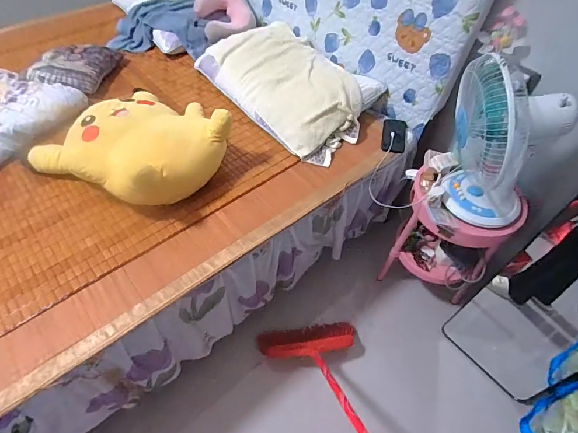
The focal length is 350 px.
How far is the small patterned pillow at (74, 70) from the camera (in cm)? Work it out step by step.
Edges: (25, 76), (123, 56)
True span ≈ 39.0 cm
Span in the image = √((123 - 25)² + (76 - 56)²) = 100 px
Depth = focal length · true span / span in the image = 350 · 39.0 / 100 = 136.5 cm
